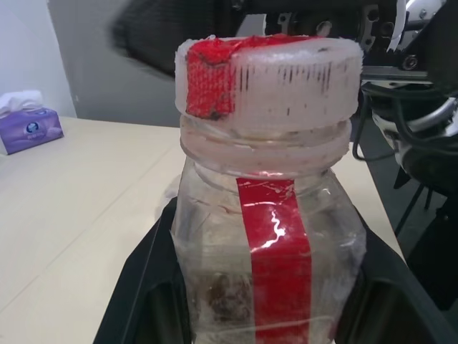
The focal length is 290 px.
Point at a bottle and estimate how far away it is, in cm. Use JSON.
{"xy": [258, 184], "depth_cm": 6.0}
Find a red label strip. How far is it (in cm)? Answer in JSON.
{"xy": [275, 324], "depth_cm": 6.1}
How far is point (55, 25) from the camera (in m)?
0.76
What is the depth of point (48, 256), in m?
0.33
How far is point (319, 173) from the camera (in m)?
0.06
